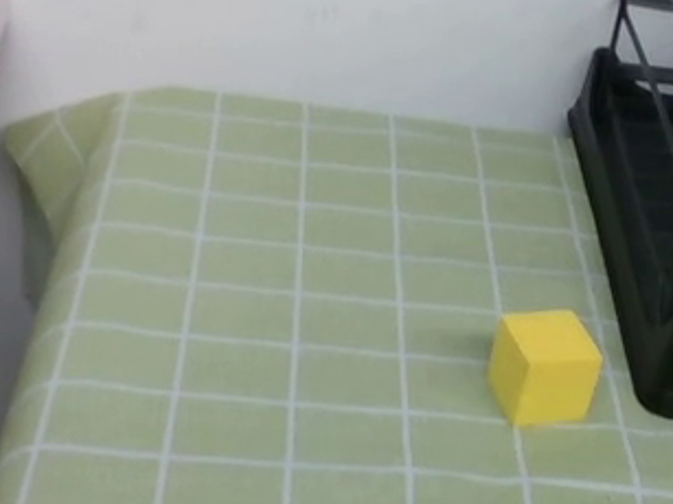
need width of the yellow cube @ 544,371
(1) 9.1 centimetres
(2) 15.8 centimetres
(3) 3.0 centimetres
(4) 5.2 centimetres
4
